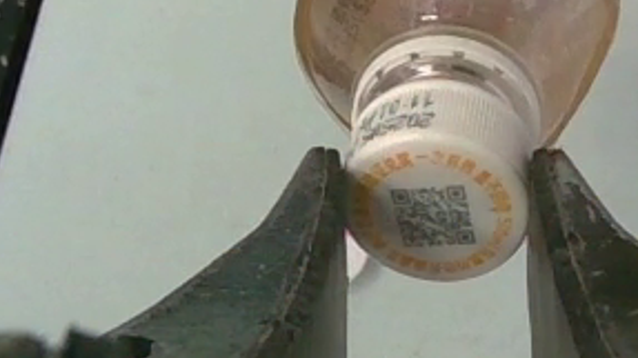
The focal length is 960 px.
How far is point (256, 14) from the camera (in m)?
0.452
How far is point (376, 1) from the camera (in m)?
0.170
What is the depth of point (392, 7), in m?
0.168
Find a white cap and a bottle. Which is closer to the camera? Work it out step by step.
White cap: at (443, 141), depth: about 13.2 cm
Bottle: at (456, 3), depth: about 16.5 cm
Comparison: 13.2 < 16.5
Closer: white cap
